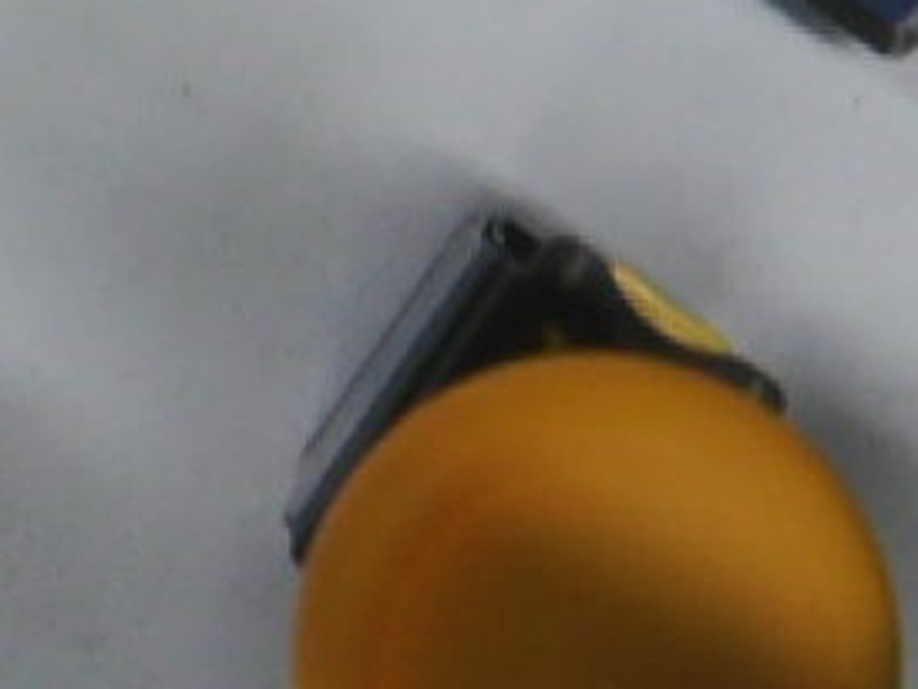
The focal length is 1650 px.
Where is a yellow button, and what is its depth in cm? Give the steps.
Position in the image: (600, 610)
Edges: (297, 662), (896, 662)
Size in the image = 896 - 297 = 599 px
True size: about 3.7 cm
Distance = focal length * true size / size in the image = 1650 * 3.7 / 599 = 10.2 cm
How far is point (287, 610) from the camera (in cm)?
17.9
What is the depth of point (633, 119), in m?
0.175
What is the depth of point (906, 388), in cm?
17.8
